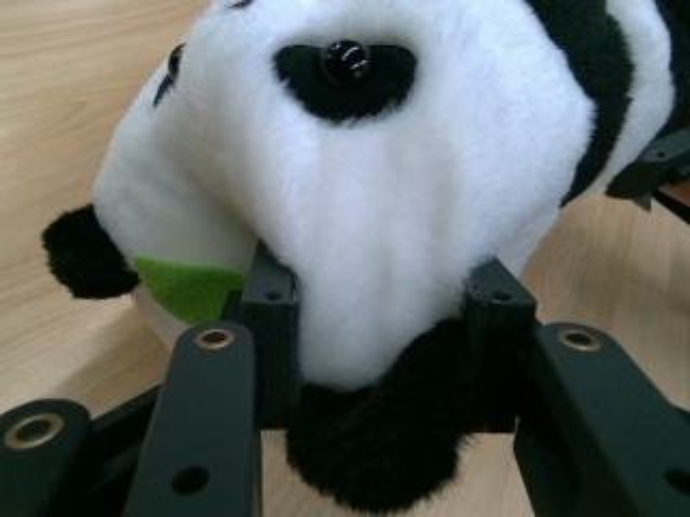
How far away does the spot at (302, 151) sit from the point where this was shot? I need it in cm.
8.3 centimeters
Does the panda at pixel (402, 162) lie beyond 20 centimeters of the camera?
nope
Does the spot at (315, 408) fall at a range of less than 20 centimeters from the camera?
yep
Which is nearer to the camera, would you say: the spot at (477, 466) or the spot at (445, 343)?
the spot at (445, 343)
